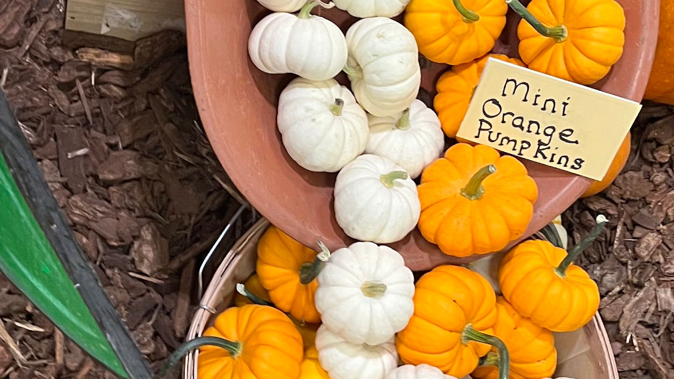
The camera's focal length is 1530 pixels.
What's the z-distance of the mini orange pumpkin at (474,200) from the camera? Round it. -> 156 cm
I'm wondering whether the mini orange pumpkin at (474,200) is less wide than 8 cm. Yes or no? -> No
